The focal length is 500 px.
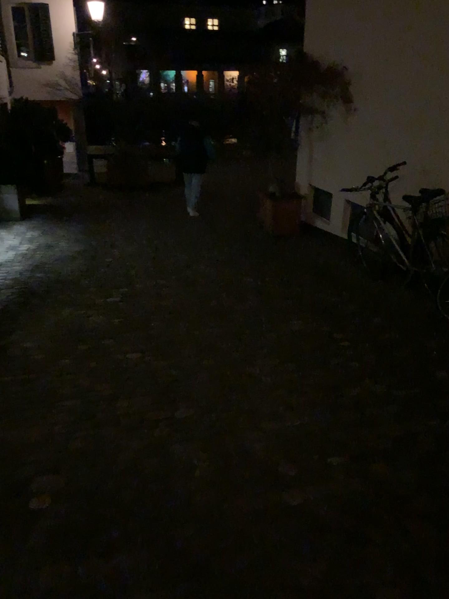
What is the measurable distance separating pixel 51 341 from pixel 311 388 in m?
1.79

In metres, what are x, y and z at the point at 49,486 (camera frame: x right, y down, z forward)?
(-0.70, 0.78, 2.00)

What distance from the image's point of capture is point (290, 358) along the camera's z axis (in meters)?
3.24

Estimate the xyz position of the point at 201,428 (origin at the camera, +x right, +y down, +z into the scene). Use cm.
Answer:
(-11, 66, 243)

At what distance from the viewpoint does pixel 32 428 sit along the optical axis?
2.40 m

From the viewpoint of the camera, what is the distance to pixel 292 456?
2.23m

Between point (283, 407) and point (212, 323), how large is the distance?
130cm

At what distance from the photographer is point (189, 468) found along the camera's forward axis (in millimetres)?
2135

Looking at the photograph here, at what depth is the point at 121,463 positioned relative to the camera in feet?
7.07

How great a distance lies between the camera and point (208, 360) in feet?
10.4

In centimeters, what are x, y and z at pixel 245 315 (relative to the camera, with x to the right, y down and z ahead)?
(18, 18, 400)

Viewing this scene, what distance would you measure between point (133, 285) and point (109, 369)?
5.90 feet

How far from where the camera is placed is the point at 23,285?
183 inches

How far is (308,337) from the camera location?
3602 millimetres

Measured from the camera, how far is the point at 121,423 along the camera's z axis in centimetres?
245
